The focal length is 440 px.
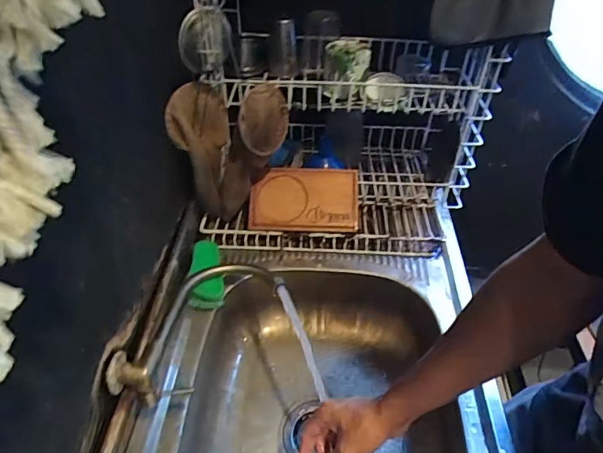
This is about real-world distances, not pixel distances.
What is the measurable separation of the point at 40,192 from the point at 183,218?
536mm

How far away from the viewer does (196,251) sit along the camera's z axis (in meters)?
0.78

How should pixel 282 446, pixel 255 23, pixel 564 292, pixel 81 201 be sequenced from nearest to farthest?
pixel 564 292 → pixel 81 201 → pixel 282 446 → pixel 255 23

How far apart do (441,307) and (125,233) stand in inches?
19.69

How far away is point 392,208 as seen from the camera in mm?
886

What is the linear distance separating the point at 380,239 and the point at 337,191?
0.392 ft

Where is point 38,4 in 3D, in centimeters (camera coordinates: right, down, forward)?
(-14.4, -12.2, 24.3)

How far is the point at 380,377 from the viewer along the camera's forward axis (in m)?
0.77

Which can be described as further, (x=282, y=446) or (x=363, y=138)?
(x=363, y=138)

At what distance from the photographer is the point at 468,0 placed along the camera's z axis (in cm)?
62.5

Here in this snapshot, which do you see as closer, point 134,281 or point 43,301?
point 43,301

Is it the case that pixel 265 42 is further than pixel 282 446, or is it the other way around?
pixel 265 42

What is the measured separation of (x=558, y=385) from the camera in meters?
0.53

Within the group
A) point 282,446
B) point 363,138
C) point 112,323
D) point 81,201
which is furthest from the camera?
point 363,138

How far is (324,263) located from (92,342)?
415 mm

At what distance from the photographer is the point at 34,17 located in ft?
0.81

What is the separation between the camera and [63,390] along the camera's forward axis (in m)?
0.43

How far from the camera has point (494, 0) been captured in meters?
0.61

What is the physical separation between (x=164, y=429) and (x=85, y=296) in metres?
0.23

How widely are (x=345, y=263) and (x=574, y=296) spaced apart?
0.43 meters

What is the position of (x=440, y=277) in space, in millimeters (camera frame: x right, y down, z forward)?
(243, 89, 773)

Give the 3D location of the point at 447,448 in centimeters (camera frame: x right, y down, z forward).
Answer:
(21.2, 32.3, 64.5)

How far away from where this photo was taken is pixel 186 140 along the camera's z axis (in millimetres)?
695
